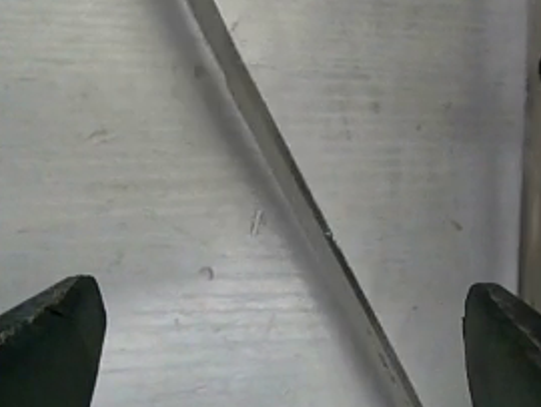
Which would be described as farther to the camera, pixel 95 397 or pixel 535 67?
pixel 535 67

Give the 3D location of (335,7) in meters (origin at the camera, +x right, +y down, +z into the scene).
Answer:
(0.019, -0.056, 0.223)

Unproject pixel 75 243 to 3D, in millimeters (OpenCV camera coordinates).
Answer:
(-51, 11, 209)

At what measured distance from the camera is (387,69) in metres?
0.231

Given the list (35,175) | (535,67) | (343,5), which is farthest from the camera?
(535,67)

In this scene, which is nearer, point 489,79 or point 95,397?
point 95,397

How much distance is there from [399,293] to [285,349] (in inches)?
1.58

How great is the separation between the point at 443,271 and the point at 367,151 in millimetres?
48

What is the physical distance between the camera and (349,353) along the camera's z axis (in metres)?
0.241

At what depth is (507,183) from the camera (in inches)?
9.88

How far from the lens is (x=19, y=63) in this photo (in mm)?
198

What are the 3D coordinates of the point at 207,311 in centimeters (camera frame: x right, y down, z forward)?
(-1.8, 3.1, 22.4)

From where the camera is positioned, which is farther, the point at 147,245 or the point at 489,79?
the point at 489,79

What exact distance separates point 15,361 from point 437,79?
164mm

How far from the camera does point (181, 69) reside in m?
0.211

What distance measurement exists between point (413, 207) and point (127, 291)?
0.090 m

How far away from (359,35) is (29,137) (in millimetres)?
96

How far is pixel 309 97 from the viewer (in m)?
0.224

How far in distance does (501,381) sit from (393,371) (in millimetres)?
133

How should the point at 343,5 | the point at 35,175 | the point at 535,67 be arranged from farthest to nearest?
the point at 535,67, the point at 343,5, the point at 35,175

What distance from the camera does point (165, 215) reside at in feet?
0.708

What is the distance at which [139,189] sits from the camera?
212mm

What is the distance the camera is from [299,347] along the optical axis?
23.5cm
